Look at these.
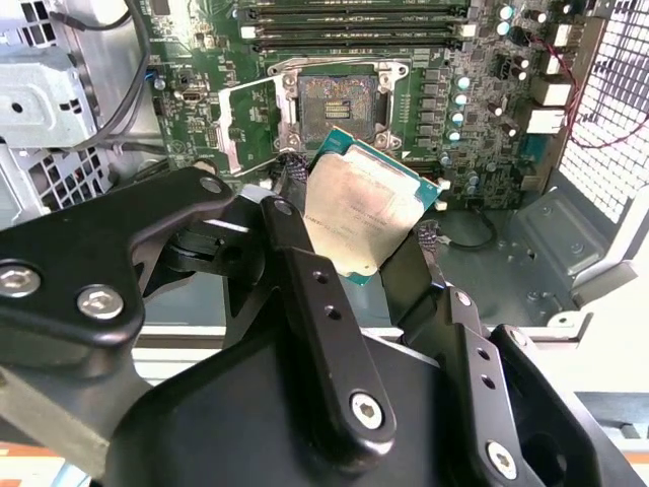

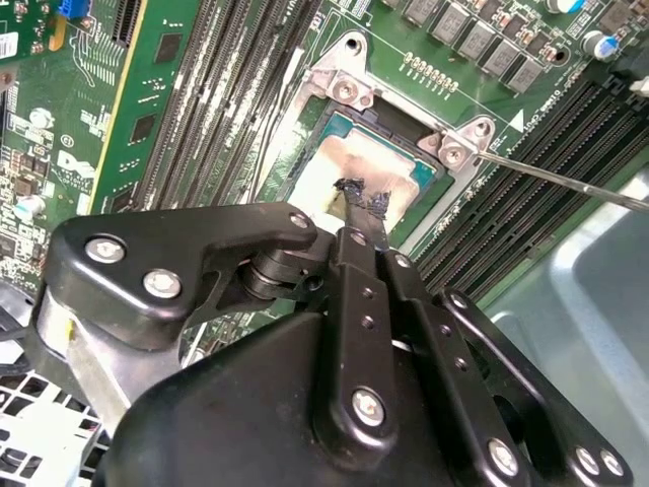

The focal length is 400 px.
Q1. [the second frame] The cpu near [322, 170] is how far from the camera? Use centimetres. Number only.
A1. 15.4

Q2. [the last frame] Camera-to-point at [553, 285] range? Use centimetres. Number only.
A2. 17.0

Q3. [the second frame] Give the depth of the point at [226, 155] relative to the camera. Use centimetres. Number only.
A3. 15.8

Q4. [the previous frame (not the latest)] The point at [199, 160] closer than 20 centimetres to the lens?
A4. No.

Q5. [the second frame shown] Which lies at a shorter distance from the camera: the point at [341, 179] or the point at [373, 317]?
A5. point at [373, 317]

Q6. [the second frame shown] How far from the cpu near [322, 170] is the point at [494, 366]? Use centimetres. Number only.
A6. 8.9

